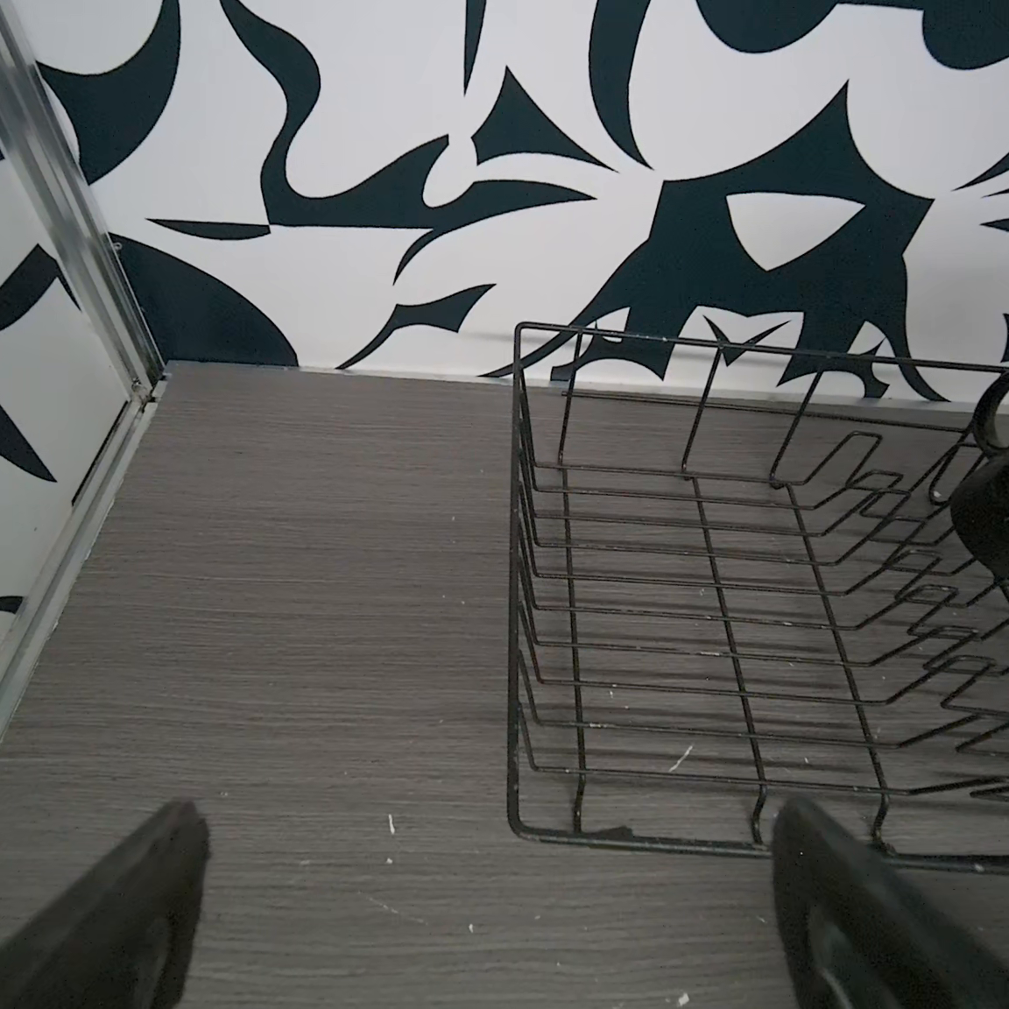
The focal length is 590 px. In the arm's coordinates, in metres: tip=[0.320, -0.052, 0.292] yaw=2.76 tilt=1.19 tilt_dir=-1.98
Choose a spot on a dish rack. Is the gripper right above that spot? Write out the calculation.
Dish rack: pixel (767, 640)
Where the gripper would land: (444, 983)
Offset right in the image: about 0.229 m
Offset up in the image: about 0.189 m
Image right, in the arm's axes = (cos(yaw), sin(yaw)) = (cos(2.76), sin(2.76)) = (-0.928, 0.372)
Image up, in the arm's axes = (-sin(yaw), cos(yaw)) = (-0.372, -0.928)
Move = offset right * image right + offset up * image up = 0.229 * (-0.928, 0.372) + 0.189 * (-0.372, -0.928) = (-0.283, -0.090) m
New position = tip + move = (0.320, -0.052) + (-0.283, -0.090) = (0.037, -0.142) m
Length of the move = sqrt((-0.283)^2 + (-0.090)^2) = 0.297 m
Lined up (within 0.02 m)? 0.297 >= 0.02, so no
